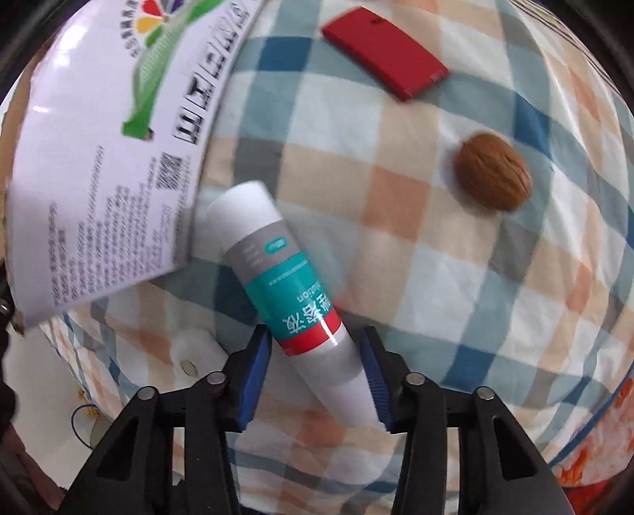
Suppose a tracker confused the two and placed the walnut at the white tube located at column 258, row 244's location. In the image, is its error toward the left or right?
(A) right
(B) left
B
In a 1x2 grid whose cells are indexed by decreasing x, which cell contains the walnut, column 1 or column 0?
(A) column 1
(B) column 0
B
